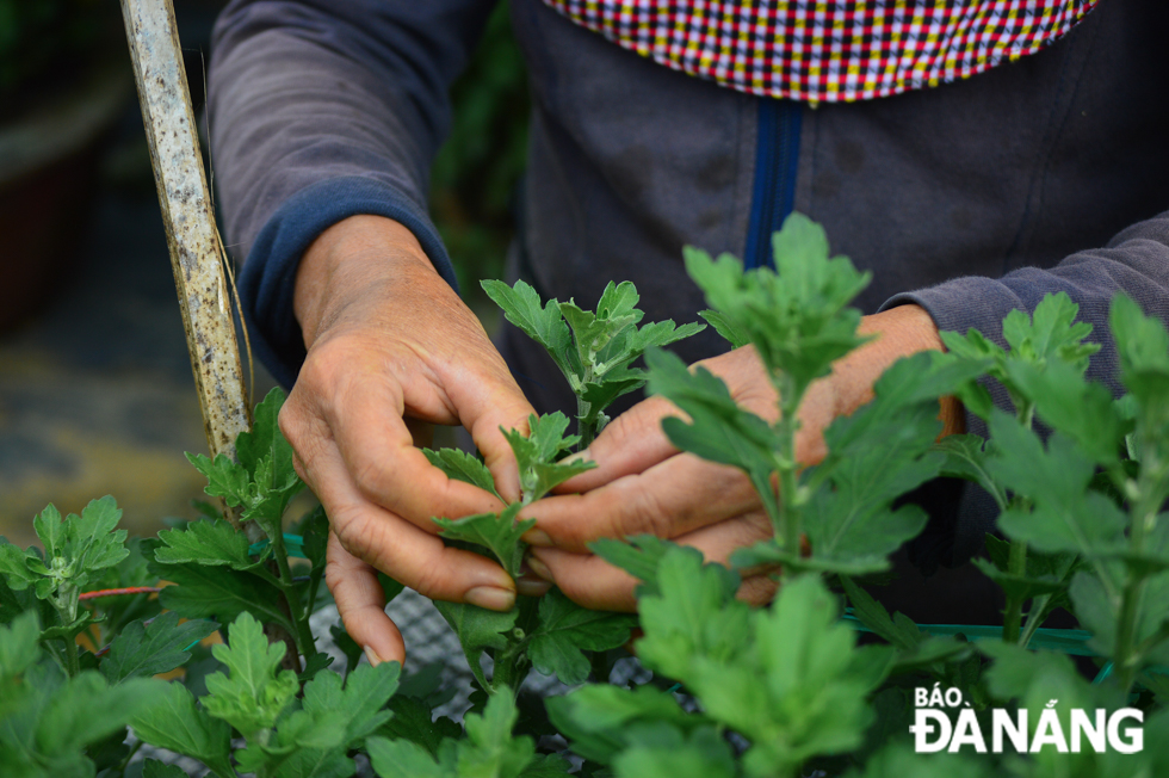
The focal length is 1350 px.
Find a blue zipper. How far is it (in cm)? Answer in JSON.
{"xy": [772, 177], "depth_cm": 64.4}
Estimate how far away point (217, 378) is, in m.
0.475
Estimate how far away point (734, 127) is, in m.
0.642
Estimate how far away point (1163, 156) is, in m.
0.649
